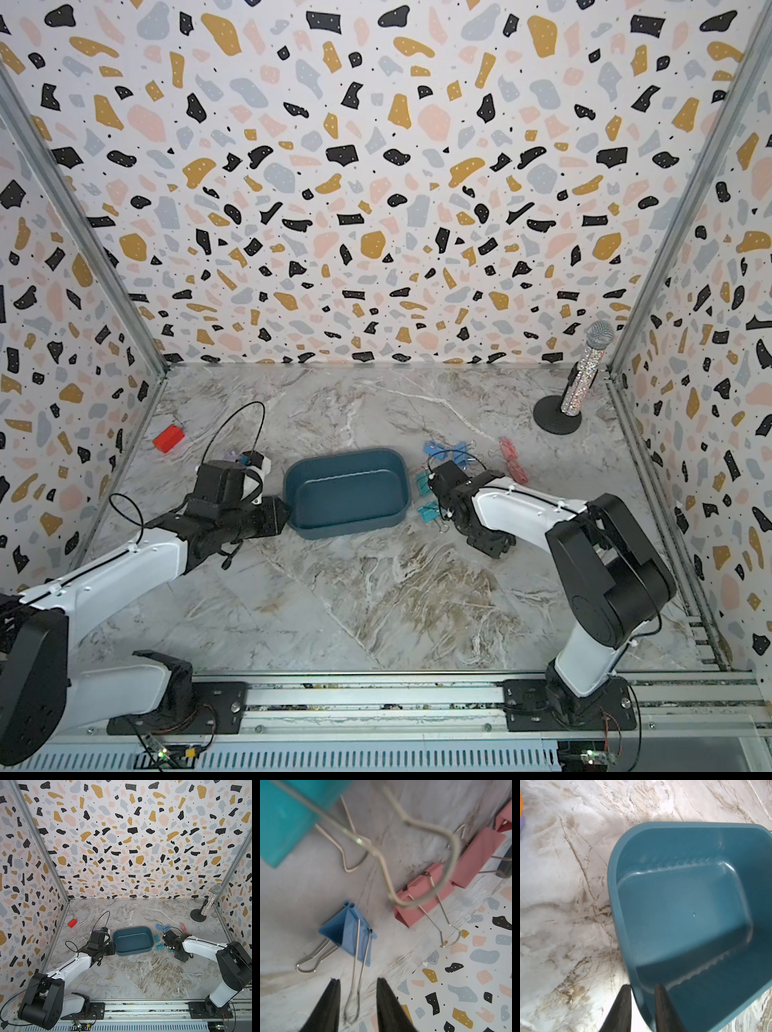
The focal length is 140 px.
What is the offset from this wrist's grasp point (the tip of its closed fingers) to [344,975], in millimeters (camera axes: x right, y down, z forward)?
(-26, 17, 49)

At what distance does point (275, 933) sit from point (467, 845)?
6.91 inches

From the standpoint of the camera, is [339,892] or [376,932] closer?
[339,892]

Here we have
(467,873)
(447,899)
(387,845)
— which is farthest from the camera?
(447,899)

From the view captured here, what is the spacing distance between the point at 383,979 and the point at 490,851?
5.53 inches

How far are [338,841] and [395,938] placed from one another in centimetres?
12.9

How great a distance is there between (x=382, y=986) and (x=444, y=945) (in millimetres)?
394

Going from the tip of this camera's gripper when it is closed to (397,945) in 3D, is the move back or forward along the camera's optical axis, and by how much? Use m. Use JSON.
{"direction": "forward", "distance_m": 0.097}

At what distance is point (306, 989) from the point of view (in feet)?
0.369

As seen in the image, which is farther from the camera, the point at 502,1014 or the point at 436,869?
the point at 502,1014

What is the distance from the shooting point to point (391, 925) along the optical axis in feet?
0.484

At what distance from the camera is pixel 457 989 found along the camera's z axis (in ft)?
1.317

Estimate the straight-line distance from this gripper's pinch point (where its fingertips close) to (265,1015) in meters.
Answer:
0.082

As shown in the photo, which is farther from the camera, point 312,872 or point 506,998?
point 506,998

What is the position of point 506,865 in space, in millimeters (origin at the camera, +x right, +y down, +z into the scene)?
(188, -61, 269)

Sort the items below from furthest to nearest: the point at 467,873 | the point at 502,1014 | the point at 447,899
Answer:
the point at 502,1014, the point at 447,899, the point at 467,873

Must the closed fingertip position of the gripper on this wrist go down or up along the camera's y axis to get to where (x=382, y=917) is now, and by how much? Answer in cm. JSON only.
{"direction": "up", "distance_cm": 4.1}

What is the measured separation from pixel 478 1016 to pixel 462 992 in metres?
0.048

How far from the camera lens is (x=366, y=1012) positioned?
0.304 meters

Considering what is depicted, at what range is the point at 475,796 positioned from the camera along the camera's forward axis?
0.118 m

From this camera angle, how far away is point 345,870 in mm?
74

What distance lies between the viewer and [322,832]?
5.6 centimetres

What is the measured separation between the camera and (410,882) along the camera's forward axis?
122 millimetres

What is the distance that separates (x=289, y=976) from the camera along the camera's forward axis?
8.9 centimetres

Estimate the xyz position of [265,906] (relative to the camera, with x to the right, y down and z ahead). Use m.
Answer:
(-0.054, 0.000, 0.055)

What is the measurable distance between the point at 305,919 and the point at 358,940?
1.46 inches

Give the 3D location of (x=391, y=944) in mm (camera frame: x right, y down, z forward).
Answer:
(5, 43, 175)
